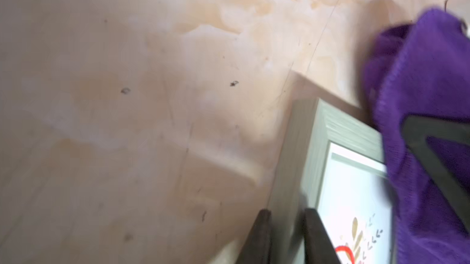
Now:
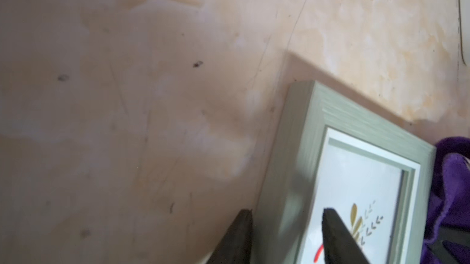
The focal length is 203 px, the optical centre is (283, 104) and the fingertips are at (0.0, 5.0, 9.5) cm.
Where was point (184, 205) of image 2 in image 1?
[214, 214]
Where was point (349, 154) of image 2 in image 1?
[350, 168]
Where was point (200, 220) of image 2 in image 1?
[227, 230]
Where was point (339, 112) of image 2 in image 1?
[341, 128]
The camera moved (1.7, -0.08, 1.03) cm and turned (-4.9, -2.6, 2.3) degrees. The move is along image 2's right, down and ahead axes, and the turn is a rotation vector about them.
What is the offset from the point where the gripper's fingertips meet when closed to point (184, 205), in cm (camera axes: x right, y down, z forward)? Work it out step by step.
Same point in image 1: (214, 214)
Lens distortion: small
Corrected for the turn = (214, 214) rotated by (4.9, 2.6, -2.3) degrees = (231, 194)
Disparity in x = 231 - 184 = 47 px
Pixels from centre = 231 - 283 = -52 px
Depth = (focal length * move right - pixels from centre * move ahead) / disparity = (203 * 1.7 - (-52) * 1.03) / 47 = (345.1 - (-53.56)) / 47 = 398.66 / 47 = 8.5 cm
Right of the camera ~ -4.2 cm
Down from the camera ~ 4.0 cm
From the fingertips = (right, down, depth) - fingertips = (-4.2, 4.0, 8.5) - (0.0, 5.0, 9.5) = (-4.2, -1.0, -1.0) cm
Would the fingertips close on that exact spot? maybe
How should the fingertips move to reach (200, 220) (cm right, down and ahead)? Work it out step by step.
Same point in image 1: (227, 230)
Lens distortion: small
Corrected for the turn = (227, 230) rotated by (4.9, 2.6, -2.3) degrees = (244, 208)
Disparity in x = 244 - 200 = 44 px
Pixels from centre = 244 - 283 = -39 px
Depth = (focal length * move right - pixels from centre * move ahead) / disparity = (203 * 1.7 - (-39) * 1.03) / 44 = (345.1 - (-40.17)) / 44 = 385.27 / 44 = 8.8 cm
Right of the camera ~ -3.6 cm
Down from the camera ~ 4.7 cm
From the fingertips = (right, down, depth) - fingertips = (-3.6, 4.7, 8.8) - (0.0, 5.0, 9.5) = (-3.6, -0.3, -0.7) cm
Would the fingertips close on that exact spot? maybe
